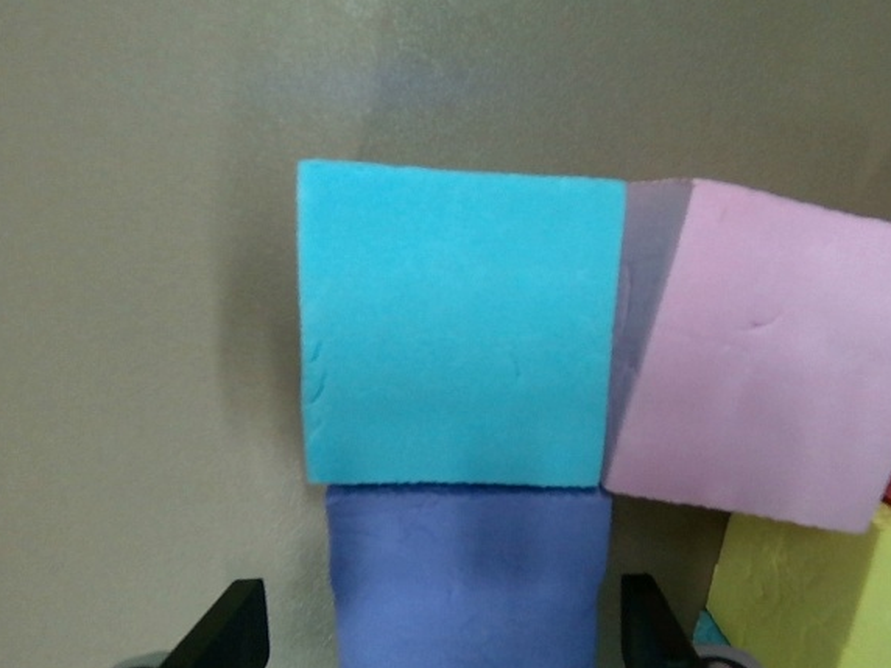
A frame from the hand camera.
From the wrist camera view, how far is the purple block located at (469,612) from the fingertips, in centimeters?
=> 4.6 cm
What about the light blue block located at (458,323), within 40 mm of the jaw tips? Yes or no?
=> No
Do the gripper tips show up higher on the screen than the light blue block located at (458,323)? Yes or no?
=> No
